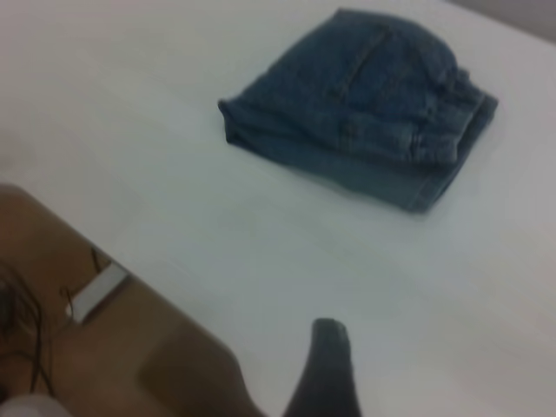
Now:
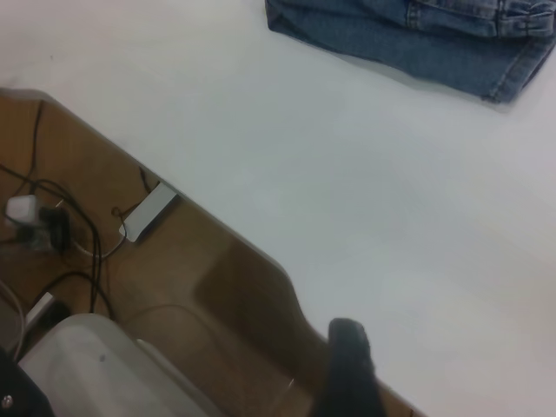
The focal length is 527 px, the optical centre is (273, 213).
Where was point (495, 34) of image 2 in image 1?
[411, 160]
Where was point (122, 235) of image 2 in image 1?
[69, 316]
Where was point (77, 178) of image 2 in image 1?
[26, 256]
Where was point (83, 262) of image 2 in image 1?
[27, 342]
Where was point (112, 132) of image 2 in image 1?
[83, 226]
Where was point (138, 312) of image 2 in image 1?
[80, 396]
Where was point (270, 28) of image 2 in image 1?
[228, 141]
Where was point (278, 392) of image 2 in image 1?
out of view
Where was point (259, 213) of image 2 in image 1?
[213, 303]
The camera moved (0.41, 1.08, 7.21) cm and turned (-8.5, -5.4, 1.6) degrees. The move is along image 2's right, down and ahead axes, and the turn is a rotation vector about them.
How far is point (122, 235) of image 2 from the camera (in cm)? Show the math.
Same point in image 1: (69, 316)
Lens distortion: small
Without the rotation = (69, 316) rotated by (8.5, 5.4, -1.6) degrees = (129, 239)
Parallax in x = 129 - 122 = 7 px, too small to triangulate
Estimated depth ≈ 172.3 cm
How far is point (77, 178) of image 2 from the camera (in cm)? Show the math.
Same point in image 1: (26, 256)
Lens distortion: small
Without the rotation = (26, 256) rotated by (8.5, 5.4, -1.6) degrees = (85, 183)
Parallax in x = 85 - 77 = 8 px, too small to triangulate
Estimated depth ≈ 183.1 cm
